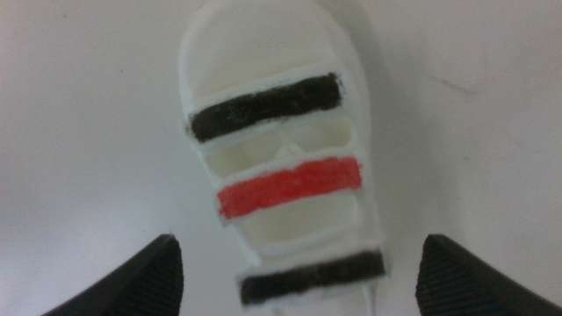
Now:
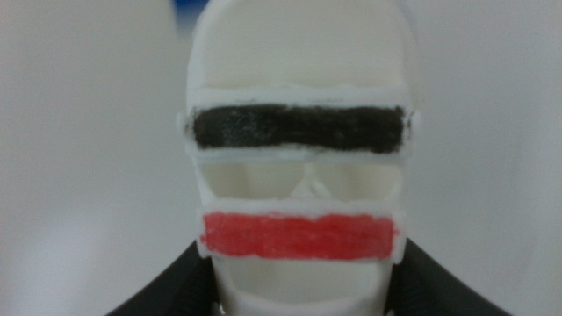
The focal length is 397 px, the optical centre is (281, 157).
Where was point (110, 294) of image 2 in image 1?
out of view
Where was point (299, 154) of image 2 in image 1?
moved
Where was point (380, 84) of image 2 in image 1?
moved
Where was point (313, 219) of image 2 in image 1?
moved
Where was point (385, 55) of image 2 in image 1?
moved
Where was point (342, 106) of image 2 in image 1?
moved
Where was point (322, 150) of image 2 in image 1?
moved
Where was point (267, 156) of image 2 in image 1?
moved
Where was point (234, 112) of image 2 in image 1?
moved
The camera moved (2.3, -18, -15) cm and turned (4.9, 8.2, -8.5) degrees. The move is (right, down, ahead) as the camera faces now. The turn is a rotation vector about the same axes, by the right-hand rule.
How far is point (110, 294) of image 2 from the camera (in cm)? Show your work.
Same point in image 1: out of view, so can't triangulate
Depth ~ 23.8 cm
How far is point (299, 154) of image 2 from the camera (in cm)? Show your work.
Same point in image 1: it moved, so can't triangulate
Depth ~ 7.7 cm
